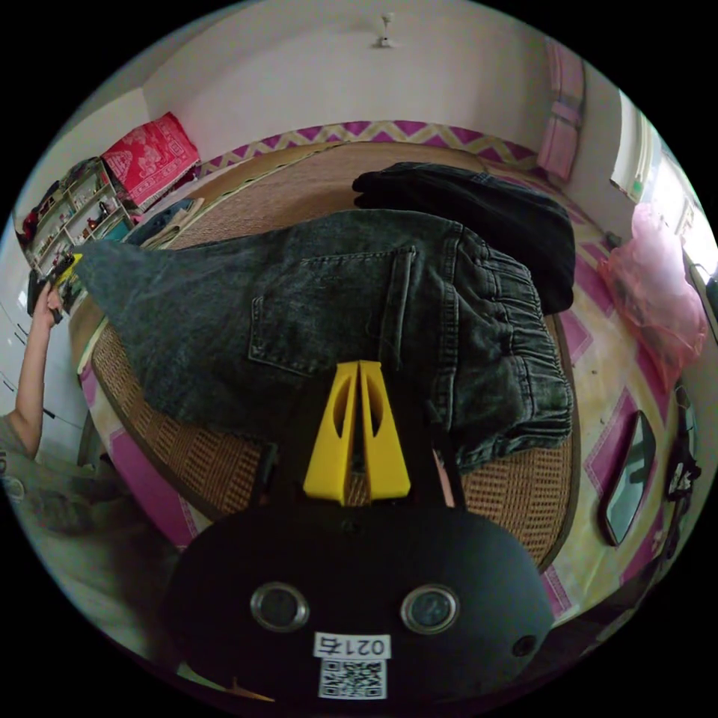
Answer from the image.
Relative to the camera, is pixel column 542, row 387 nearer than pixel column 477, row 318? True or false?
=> true
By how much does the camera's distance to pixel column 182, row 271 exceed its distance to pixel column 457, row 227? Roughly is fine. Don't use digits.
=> four inches
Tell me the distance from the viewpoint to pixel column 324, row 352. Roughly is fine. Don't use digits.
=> eight inches
